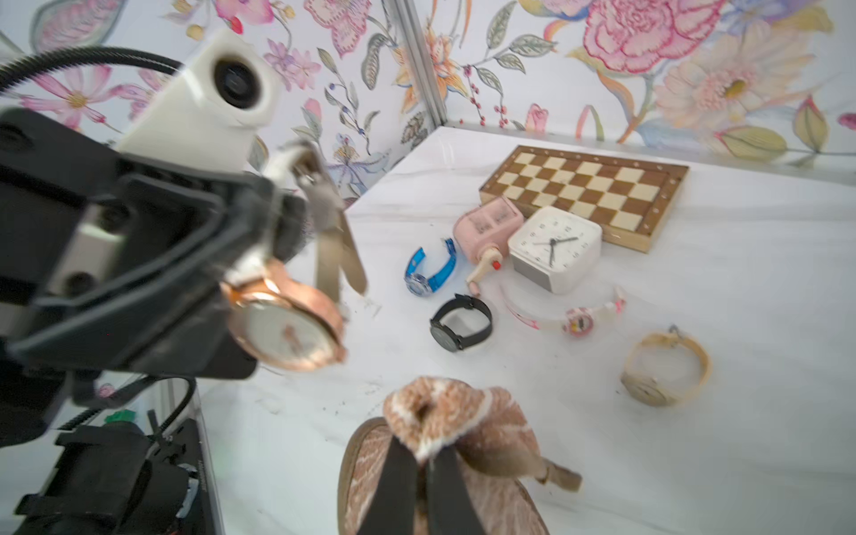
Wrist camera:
Estimate the offset from the camera to the white alarm clock in cm, expressed along x right, y up, z forward. (16.6, 1.0, 36.5)
Hey, could you tell me where the beige watch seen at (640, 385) sits relative to the gripper camera? Give me x, y, z in cm, with the axes defined as x right, y up, z forward. (20.0, -10.8, 26.9)
